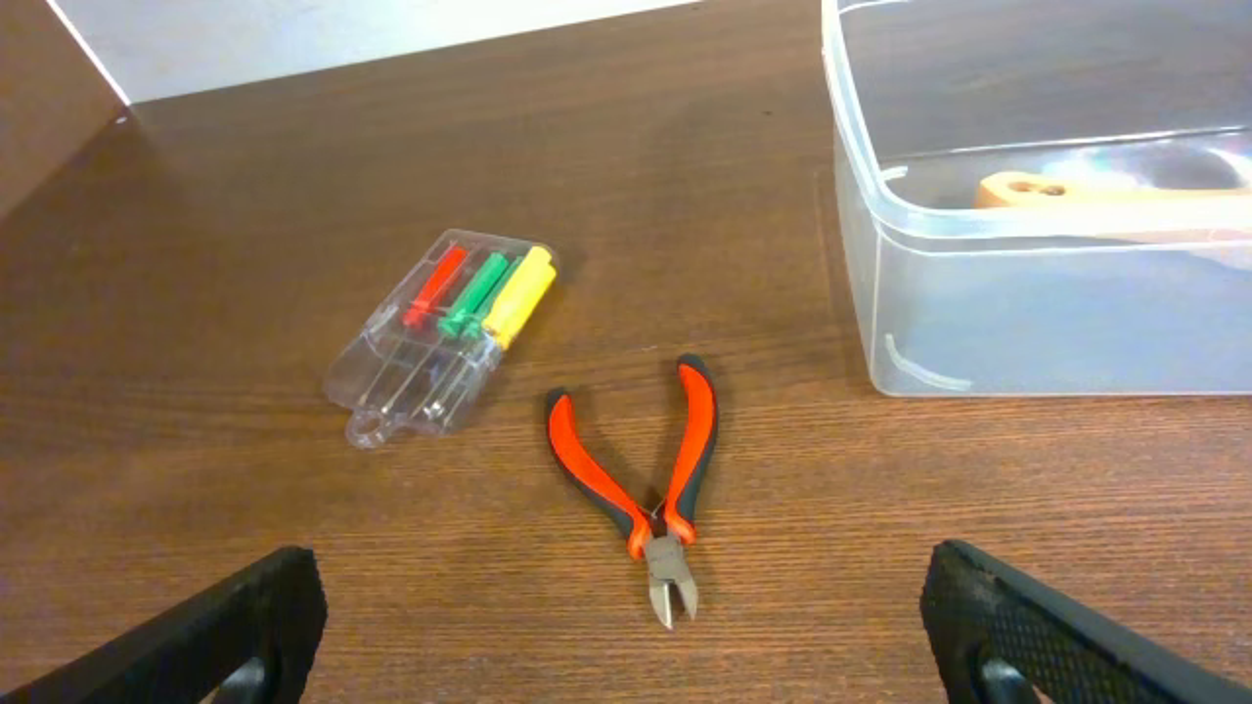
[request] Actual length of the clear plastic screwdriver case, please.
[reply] 12.9 centimeters.
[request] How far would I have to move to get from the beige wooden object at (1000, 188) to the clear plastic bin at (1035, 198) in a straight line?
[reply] 1.6 centimeters.
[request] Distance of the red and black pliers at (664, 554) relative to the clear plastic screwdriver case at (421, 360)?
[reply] 15.5 centimeters.
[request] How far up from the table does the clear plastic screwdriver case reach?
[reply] 1.8 centimeters.
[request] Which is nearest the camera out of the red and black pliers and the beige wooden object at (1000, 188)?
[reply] The red and black pliers.
